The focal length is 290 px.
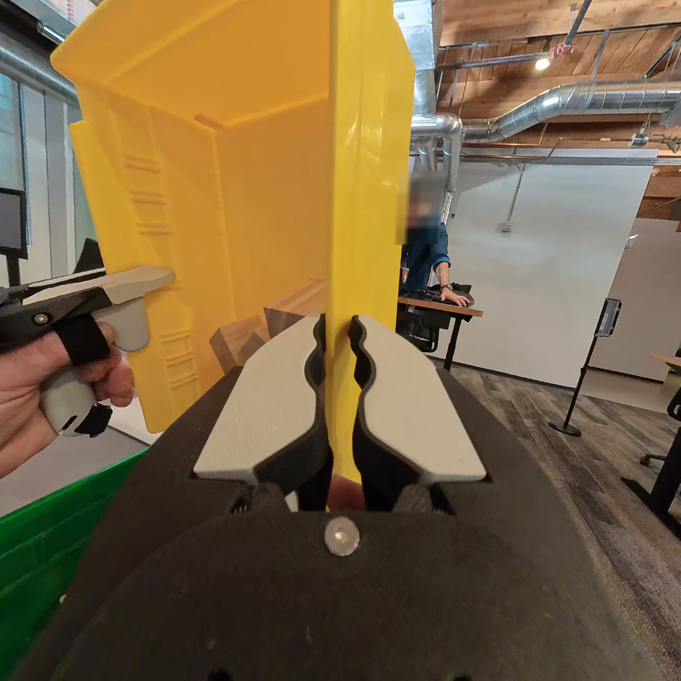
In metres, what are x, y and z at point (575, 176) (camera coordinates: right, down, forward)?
(2.991, -2.088, 3.637)

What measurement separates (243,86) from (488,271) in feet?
14.898

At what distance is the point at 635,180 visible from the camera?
3.446m

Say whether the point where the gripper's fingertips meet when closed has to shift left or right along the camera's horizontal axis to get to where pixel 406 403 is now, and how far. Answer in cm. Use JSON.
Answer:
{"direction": "right", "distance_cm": 1.8}

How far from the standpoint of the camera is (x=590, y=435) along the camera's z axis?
2.611 metres

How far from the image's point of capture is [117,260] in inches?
8.55

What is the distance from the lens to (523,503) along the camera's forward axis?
5.8 cm

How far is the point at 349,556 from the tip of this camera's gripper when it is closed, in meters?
0.107

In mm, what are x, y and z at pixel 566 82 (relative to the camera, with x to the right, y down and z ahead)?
(2396, -2742, 3033)

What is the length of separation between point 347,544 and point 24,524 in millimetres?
281

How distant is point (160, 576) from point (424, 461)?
53 mm

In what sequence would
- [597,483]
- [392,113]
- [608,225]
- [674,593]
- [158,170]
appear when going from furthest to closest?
[608,225]
[597,483]
[674,593]
[158,170]
[392,113]

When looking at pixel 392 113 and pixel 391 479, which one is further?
pixel 392 113

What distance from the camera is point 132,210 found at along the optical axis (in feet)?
0.713

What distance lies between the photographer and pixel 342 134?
11.2 cm

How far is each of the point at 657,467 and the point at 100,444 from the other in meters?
3.388

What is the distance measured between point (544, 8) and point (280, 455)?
3.547 metres

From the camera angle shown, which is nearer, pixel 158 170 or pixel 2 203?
pixel 158 170

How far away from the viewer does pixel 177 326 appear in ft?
0.843

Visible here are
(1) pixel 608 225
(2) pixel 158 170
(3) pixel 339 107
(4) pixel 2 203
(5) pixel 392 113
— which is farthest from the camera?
(1) pixel 608 225

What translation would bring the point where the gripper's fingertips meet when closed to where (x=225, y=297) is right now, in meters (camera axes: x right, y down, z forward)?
(-0.114, -0.033, 0.137)

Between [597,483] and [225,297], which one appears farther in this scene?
[597,483]

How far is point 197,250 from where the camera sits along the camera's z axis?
10.09 inches

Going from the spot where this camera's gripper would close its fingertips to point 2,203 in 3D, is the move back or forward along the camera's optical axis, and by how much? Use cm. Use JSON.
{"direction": "forward", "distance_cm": 128.9}

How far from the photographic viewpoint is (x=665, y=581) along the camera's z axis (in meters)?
1.185

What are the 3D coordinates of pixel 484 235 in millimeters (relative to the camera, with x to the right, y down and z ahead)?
(2042, -1488, 4056)

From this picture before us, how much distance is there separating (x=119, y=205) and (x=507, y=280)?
4.629 meters
